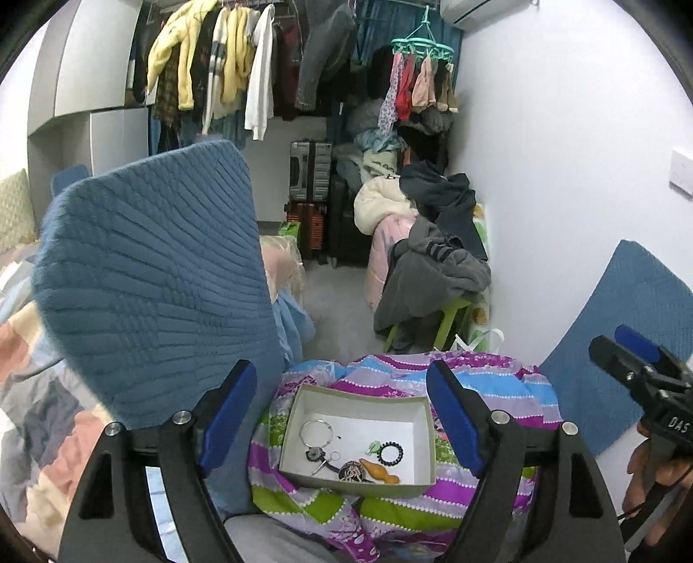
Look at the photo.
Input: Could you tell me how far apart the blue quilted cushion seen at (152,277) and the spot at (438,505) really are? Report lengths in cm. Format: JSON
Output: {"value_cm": 54.7}
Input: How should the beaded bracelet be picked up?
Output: It should be grasped gently by its beads and lifted slowly, without stretching it.
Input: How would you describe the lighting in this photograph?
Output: Bright and fairly even indoor lighting.
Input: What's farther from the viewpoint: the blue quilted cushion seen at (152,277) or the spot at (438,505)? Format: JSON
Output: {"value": "spot at (438,505)"}
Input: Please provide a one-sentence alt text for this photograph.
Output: A gripper camera overlooks an open box of small accessories in a cluttered room with hanging clothes and suitcases.
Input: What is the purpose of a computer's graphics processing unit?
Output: It performs many calculations in parallel, chiefly to render images and video.
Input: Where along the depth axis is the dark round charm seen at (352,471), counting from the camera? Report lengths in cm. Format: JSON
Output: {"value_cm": 39.8}
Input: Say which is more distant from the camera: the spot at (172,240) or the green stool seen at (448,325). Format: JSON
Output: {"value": "green stool seen at (448,325)"}
